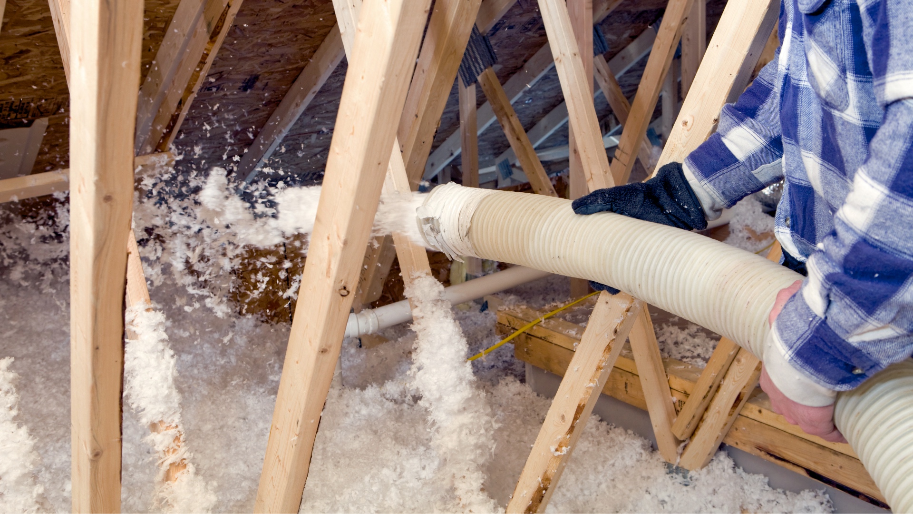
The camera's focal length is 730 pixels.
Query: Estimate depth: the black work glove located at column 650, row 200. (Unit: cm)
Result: 117.5 centimetres.
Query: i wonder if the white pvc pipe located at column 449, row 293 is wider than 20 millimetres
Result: Yes.
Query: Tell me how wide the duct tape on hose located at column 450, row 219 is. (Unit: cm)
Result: 10.1 centimetres.
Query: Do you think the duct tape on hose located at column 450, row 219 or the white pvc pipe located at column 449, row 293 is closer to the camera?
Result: The duct tape on hose.
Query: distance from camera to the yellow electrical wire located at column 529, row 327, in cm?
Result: 228.4 centimetres.
